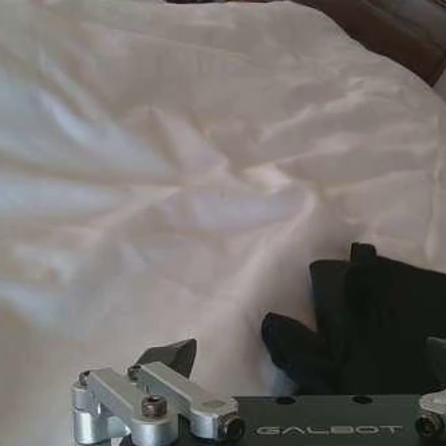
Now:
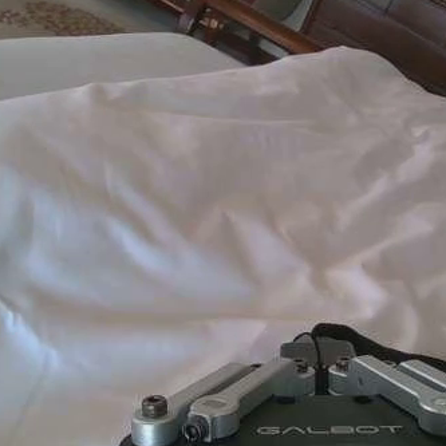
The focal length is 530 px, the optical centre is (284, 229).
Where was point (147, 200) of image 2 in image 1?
[79, 85]
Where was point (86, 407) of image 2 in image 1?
[17, 226]
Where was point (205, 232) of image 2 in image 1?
[132, 120]
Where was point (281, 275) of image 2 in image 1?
[201, 162]
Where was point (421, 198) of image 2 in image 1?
[344, 128]
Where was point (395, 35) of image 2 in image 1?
[346, 2]
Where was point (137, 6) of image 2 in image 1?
out of view
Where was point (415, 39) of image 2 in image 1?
[366, 7]
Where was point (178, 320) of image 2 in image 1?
[103, 180]
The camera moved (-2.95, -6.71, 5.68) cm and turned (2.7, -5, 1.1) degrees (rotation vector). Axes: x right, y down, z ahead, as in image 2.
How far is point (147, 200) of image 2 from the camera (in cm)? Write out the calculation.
In image 1: (79, 85)
Lens distortion: small
With the camera's turn undone = (79, 85) rotated by (-2.7, 5, -1.1) degrees = (130, 119)
Shift in y = 119 − 200 = -81 px
Pixels from centre = 119 − 229 = -110 px
Depth = (focal length × move down − pixels from centre × move ahead) ÷ shift = (530 × (-6.71) − (-110) × 5.68) ÷ (-81) = (-3556.3 − (-624.8)) ÷ (-81) = -2931.5 ÷ (-81) = 36.2 cm
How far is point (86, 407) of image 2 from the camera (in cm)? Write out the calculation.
In image 1: (17, 226)
Lens distortion: small
With the camera's turn undone = (17, 226) rotated by (-2.7, 5, -1.1) degrees = (73, 255)
Shift in y = 255 − 407 = -152 px
Pixels from centre = 255 − 229 = 26 px
Depth = (focal length × move down − pixels from centre × move ahead) ÷ shift = (530 × (-6.71) − 26 × 5.68) ÷ (-152) = (-3556.3 − 147.68) ÷ (-152) = -3703.98 ÷ (-152) = 24.4 cm
